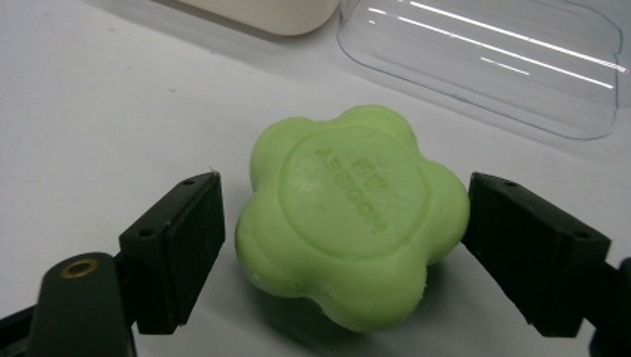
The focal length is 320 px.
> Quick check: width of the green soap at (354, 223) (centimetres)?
5.9
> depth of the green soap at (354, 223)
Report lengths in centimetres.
7.9
